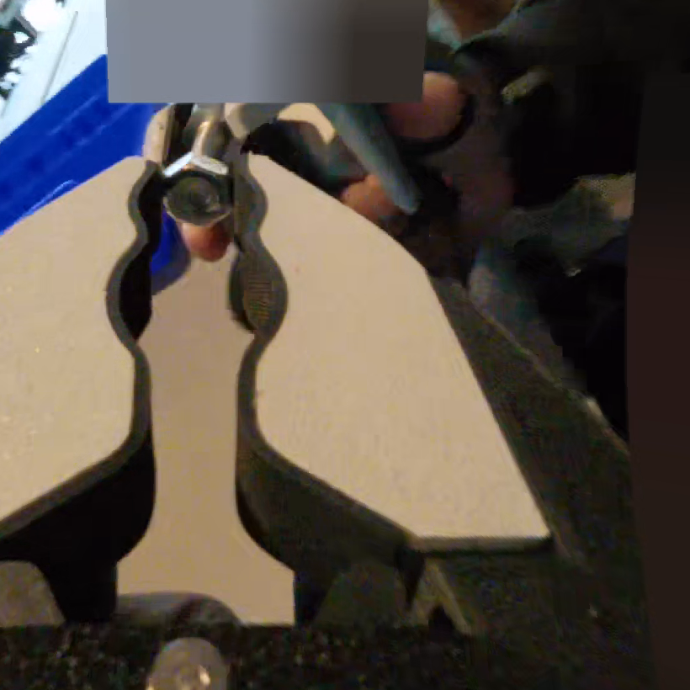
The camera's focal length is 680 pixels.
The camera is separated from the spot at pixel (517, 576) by 7.1 cm.
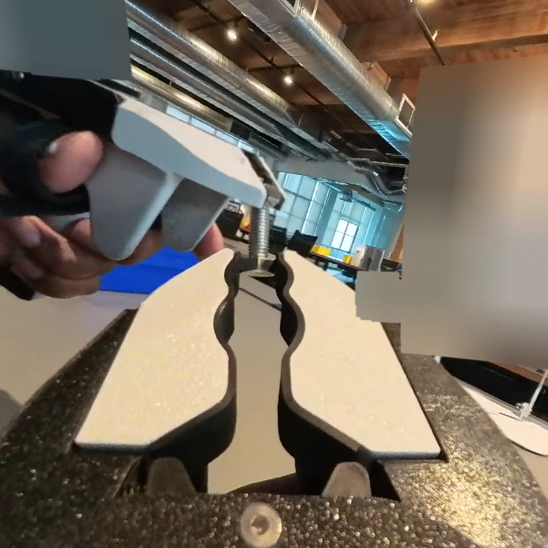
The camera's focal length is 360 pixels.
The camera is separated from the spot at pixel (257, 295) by 89.5 cm.
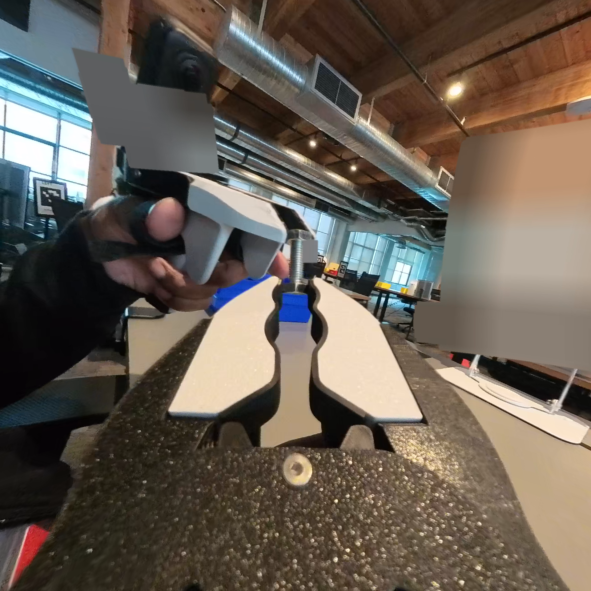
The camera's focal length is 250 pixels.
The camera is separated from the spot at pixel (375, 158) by 357.0 cm.
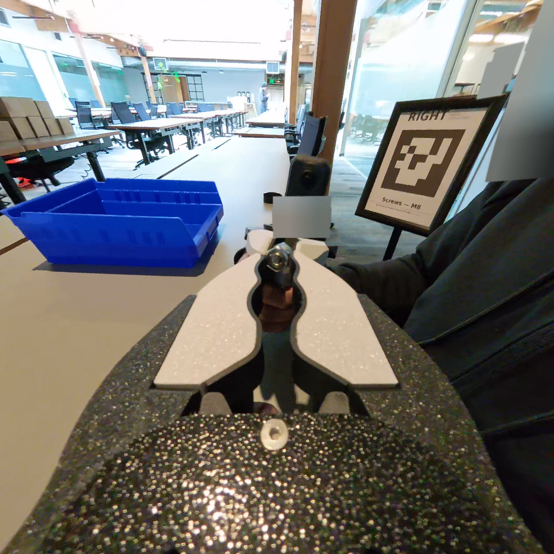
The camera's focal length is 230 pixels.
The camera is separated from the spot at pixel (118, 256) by 41.7 cm.
